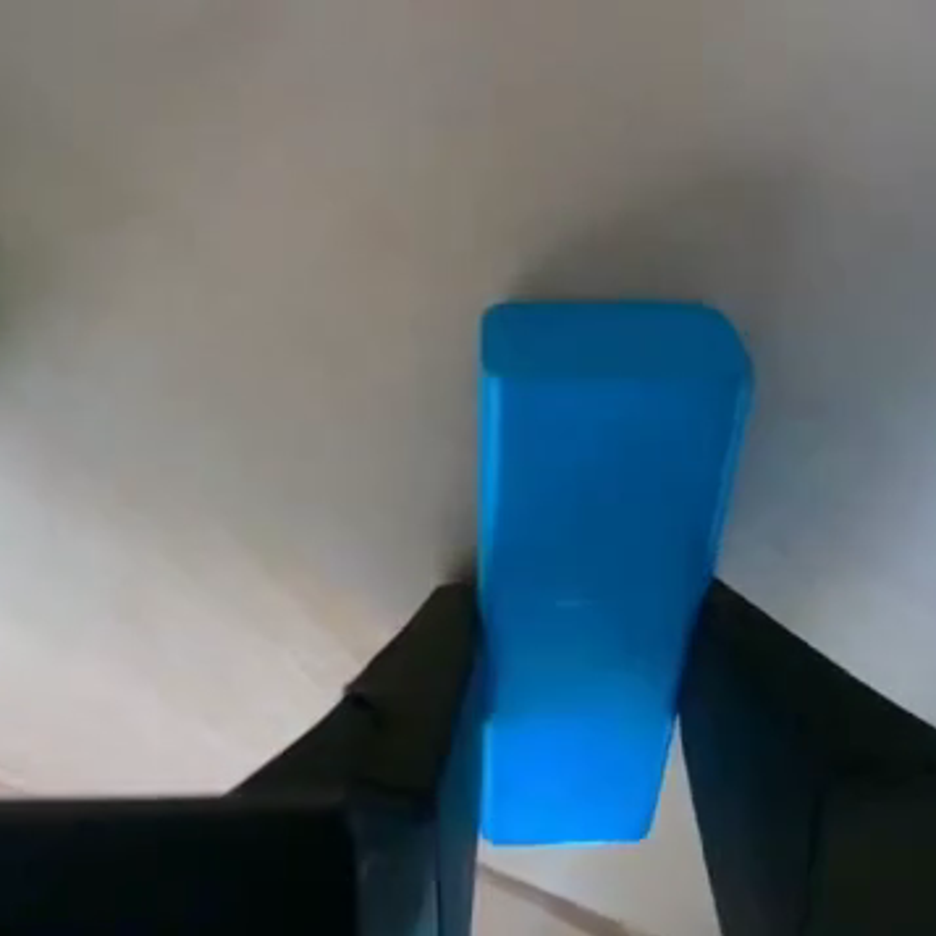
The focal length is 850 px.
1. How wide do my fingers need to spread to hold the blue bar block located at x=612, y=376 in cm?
2.4 cm.
